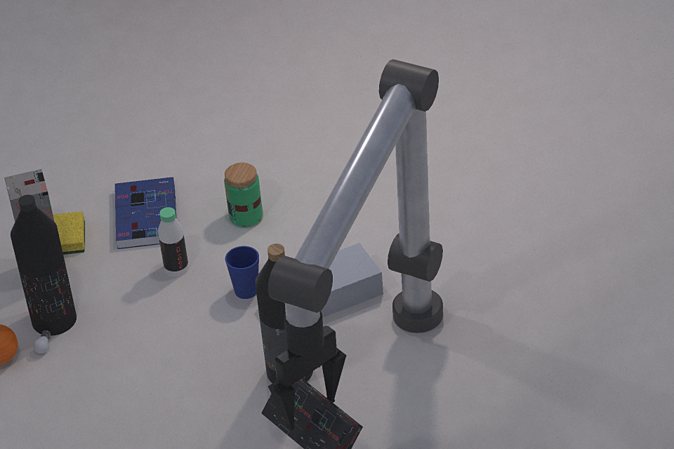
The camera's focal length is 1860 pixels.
> Who's closer to the camera, the box @ column 315, row 420 or the book @ column 142, row 210?
box
> Estimate how far from the lens the bottle @ column 42, row 269 is. Give it in cm. Digits only.
348
> Which is further into the scene, point column 423, row 106 or the jar @ column 243, row 194?
jar @ column 243, row 194
> What is the depth value of point column 103, row 222? Give it in cm. Digits only.
384
> How far is point column 339, row 206 from me, looking through this camera? Give it in cm. Digits only.
305
> Point column 86, row 123: less than 710 cm from camera? Write 1 for yes and 0 for no.
1
